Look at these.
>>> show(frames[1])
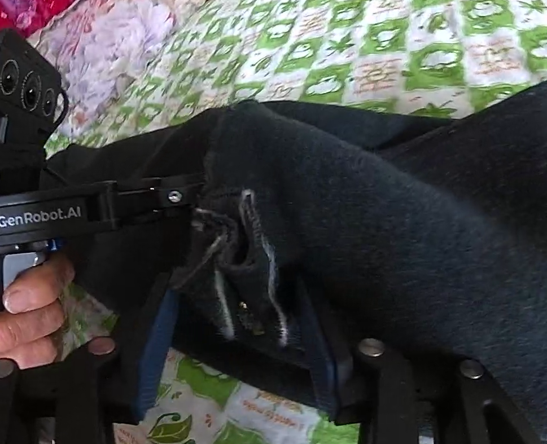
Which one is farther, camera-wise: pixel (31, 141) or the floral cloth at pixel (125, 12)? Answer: The floral cloth at pixel (125, 12).
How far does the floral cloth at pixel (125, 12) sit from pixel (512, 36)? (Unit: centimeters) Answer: 56.8 cm.
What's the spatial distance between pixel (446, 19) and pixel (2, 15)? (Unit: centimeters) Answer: 60.7 cm.
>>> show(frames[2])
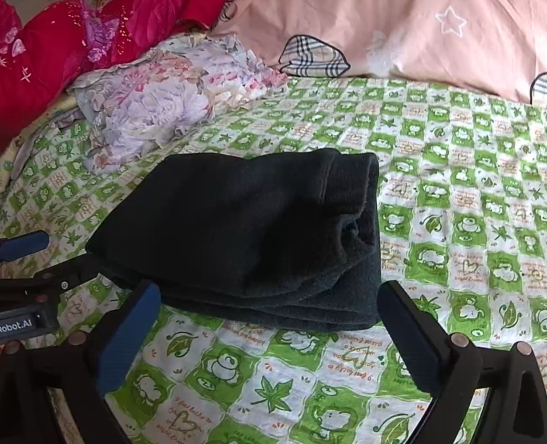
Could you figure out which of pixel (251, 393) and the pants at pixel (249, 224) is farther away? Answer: The pants at pixel (249, 224).
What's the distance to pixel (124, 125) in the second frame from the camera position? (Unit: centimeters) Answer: 43.0 cm.
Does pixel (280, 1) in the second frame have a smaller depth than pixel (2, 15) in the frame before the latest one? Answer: Nope.
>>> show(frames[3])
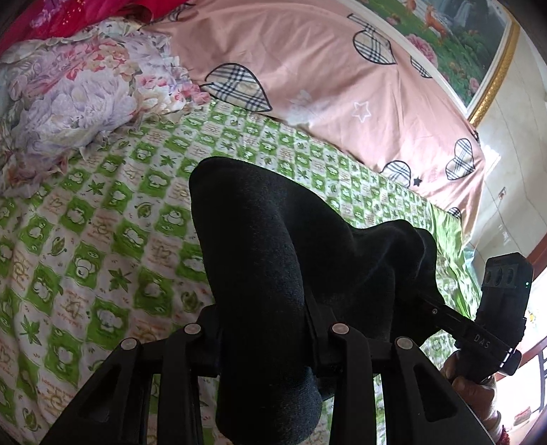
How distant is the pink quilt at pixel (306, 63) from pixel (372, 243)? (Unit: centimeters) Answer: 46.7 cm.
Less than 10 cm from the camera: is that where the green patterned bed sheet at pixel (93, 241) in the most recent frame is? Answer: Nope.
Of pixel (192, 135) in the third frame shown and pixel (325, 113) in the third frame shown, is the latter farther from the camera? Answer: Yep.
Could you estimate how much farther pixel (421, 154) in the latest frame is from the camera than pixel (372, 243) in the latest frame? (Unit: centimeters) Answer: 44.1 cm.
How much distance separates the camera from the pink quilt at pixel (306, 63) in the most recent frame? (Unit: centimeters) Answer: 41.3 cm.
